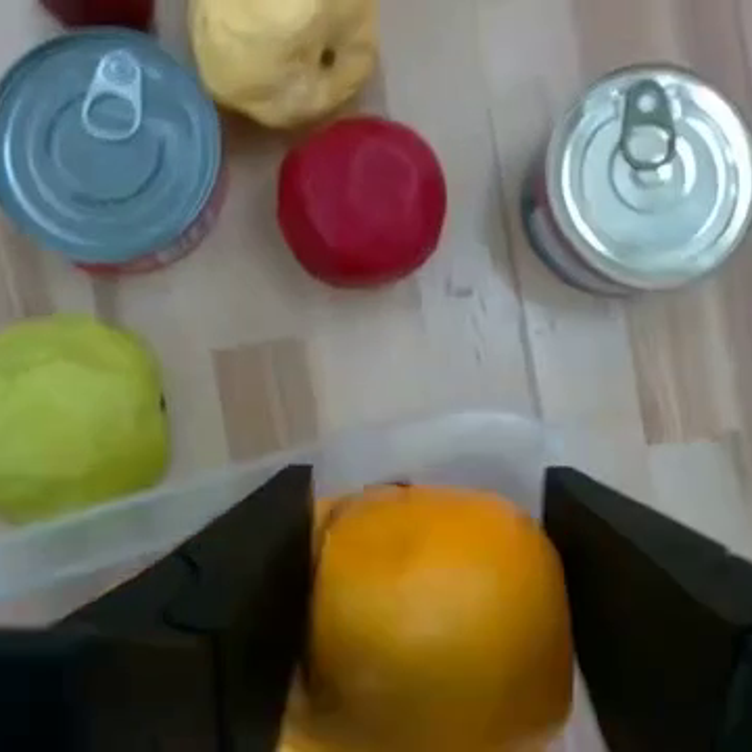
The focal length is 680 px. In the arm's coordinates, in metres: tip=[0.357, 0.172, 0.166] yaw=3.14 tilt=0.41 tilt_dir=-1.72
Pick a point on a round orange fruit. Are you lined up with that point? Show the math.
Round orange fruit: pixel (435, 613)
Spot straight below the gripper: (429, 493)
Gap right in the picture ≈ -0.003 m
Gap up in the picture ≈ -0.012 m
Picture right, in the arm's axes = (cos(yaw), sin(yaw)) = (cos(3.14), sin(3.14)) = (-1.000, 0.002)
Picture up, in the arm's axes = (-sin(yaw), cos(yaw)) = (-0.002, -1.000)
Move = gap right * picture right + gap up * picture up = -0.003 * (-1.000, 0.002) + (-0.012) * (-0.002, -1.000) = (0.003, 0.012) m
New position = tip + move = (0.357, 0.172) + (0.003, 0.012) = (0.360, 0.184) m
Length of the move = sqrt(0.003^2 + 0.012^2) = 0.012 m
Lined up (within 0.02 m)? 0.012 < 0.02, so yes
